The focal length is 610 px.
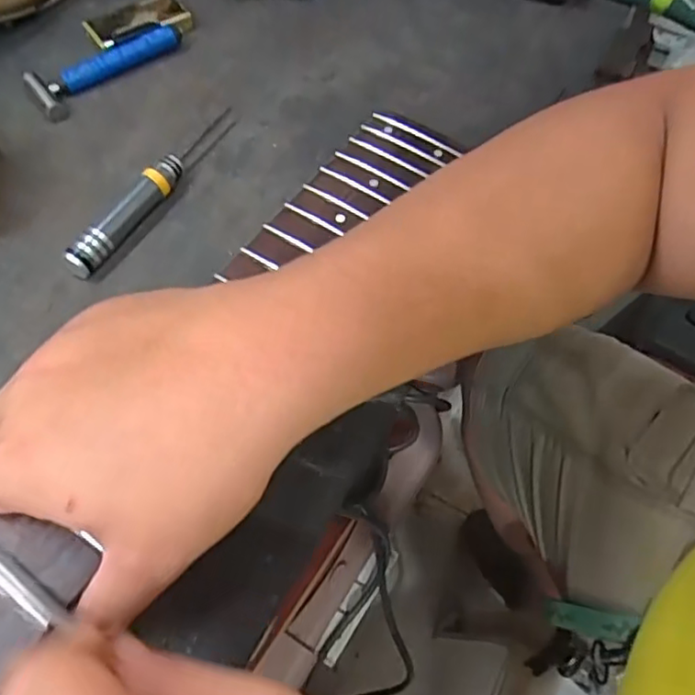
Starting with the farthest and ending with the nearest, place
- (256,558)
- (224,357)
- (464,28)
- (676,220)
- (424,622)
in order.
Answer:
1. (424,622)
2. (464,28)
3. (676,220)
4. (256,558)
5. (224,357)

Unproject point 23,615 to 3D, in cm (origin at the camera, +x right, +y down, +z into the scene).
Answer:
(-11.5, 9.5, 22.3)

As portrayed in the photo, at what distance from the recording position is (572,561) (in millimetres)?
503

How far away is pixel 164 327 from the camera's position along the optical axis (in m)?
0.231

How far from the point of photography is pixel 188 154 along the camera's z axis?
0.379 meters

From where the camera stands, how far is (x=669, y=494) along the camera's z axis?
0.465 m

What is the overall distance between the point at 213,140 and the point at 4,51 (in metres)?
0.174

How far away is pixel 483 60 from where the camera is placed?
42.0 cm

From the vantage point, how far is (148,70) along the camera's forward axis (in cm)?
41.5

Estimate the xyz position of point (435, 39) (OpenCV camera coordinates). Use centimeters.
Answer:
(6.5, -22.7, 44.4)

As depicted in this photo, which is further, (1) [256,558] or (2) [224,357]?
(1) [256,558]

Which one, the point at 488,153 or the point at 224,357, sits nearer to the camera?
the point at 224,357

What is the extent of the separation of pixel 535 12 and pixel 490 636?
616mm

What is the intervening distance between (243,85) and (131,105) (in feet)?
0.245

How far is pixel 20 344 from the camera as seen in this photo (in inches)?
12.39

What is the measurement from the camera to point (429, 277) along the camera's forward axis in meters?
0.248

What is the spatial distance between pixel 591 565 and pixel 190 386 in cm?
40.3

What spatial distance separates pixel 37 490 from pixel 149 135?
25.2cm

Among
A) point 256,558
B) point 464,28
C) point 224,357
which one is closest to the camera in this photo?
point 224,357

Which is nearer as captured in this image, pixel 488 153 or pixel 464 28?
pixel 488 153

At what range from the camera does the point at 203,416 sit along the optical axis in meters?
0.212

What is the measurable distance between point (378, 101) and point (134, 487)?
307mm

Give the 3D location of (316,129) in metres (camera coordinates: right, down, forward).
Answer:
(-0.020, -0.140, 0.390)
